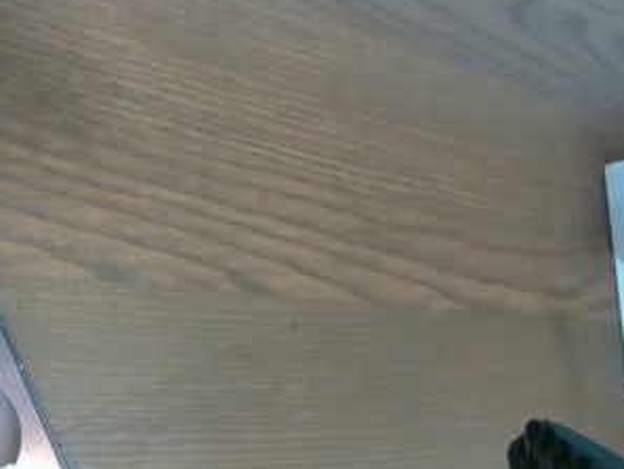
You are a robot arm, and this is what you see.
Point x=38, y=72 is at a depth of 33.0 centimeters.
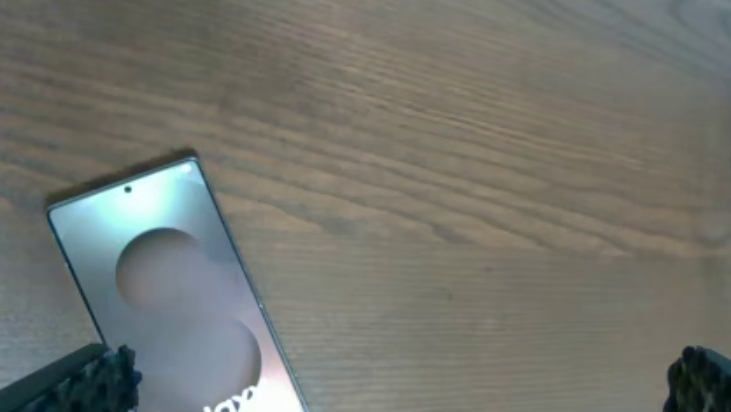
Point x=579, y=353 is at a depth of 43.7 centimeters.
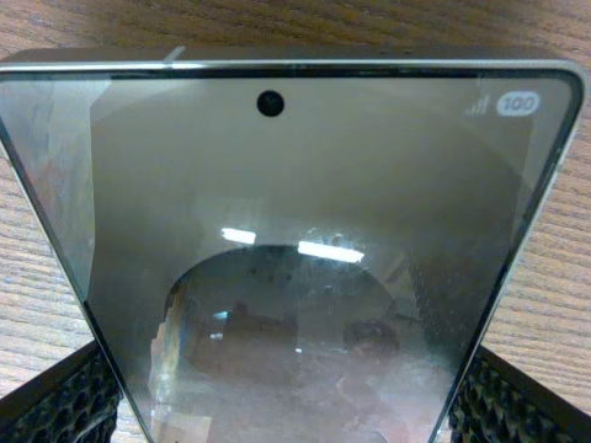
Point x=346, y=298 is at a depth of 7.8 centimeters.
